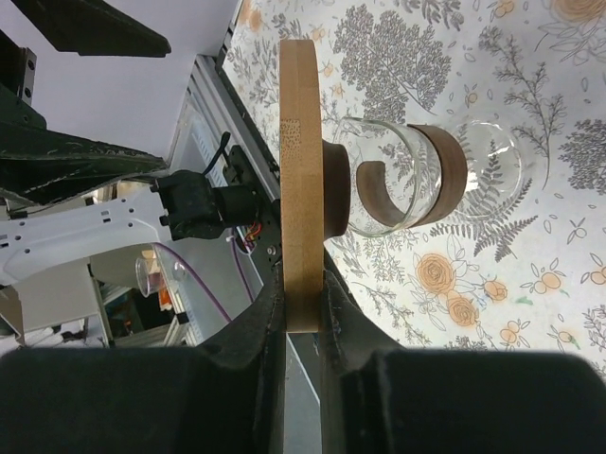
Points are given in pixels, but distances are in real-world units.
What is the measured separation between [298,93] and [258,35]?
0.474m

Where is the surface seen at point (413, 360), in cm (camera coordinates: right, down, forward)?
(0.9, 1.1, 3.2)

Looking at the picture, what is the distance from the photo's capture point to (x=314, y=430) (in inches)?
21.46

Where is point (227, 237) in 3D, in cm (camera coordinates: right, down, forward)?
(-14.2, 1.2, 66.8)

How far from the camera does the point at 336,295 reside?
0.360 ft

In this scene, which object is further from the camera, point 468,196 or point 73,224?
point 73,224

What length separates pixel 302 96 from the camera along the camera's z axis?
0.110 metres

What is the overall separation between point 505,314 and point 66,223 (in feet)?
1.532

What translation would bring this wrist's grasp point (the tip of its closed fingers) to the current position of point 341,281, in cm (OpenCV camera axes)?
(4.4, 4.3, 30.8)

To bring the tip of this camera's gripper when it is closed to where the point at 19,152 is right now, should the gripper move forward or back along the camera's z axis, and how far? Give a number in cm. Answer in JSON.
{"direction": "forward", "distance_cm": 2.6}

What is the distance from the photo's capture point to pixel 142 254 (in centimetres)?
82.8

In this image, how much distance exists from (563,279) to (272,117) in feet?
1.300

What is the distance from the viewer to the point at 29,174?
20.3 centimetres

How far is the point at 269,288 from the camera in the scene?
0.386ft

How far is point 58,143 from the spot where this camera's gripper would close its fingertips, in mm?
147

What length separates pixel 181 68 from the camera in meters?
0.681

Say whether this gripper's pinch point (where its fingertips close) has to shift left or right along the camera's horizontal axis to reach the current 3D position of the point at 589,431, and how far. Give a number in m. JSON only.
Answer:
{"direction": "right", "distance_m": 0.024}

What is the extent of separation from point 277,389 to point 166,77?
2.387ft

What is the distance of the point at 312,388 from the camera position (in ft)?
1.747

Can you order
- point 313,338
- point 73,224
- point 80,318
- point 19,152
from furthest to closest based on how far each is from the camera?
point 80,318, point 313,338, point 73,224, point 19,152

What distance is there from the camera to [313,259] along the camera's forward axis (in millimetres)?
113

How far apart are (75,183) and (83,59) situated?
48.0cm

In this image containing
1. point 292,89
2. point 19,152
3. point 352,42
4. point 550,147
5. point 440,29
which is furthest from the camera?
point 352,42

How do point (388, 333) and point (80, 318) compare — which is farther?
point (80, 318)

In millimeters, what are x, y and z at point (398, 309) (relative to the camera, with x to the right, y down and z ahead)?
(97, 84, 395)

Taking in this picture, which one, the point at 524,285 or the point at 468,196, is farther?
the point at 468,196

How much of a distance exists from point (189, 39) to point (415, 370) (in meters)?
0.729
